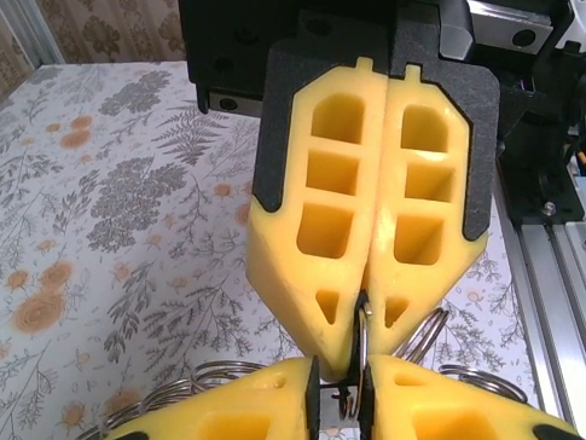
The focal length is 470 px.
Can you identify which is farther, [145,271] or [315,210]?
[145,271]

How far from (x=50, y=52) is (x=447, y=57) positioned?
0.93 meters

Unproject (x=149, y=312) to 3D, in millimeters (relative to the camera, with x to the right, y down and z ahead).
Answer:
(-129, 83, 438)

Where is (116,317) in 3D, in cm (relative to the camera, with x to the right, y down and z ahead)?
(-15.8, 8.7, 43.9)

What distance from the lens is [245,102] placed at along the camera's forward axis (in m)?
0.15

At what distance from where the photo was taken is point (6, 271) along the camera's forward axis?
497 millimetres

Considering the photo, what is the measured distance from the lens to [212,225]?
50.6 cm

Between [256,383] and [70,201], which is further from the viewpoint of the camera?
[70,201]

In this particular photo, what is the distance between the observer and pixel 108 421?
0.37 meters

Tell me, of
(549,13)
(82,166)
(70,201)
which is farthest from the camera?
(82,166)

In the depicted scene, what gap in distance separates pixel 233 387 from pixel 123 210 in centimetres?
49.4

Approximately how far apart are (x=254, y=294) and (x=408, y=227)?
349 millimetres

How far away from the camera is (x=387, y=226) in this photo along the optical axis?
9.5cm

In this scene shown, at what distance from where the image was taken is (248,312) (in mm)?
423

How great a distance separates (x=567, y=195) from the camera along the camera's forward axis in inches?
17.89

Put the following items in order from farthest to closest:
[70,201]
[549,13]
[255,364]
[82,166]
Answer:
[82,166] > [70,201] > [255,364] > [549,13]

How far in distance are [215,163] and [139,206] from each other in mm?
101

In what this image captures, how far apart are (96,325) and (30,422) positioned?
0.09m

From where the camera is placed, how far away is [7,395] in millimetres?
400

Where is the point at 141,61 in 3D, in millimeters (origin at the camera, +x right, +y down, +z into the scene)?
(-272, -288, 863)

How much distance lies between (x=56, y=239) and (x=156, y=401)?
236mm

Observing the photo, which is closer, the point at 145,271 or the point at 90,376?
the point at 90,376

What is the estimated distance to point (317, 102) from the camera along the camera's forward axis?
0.10 m
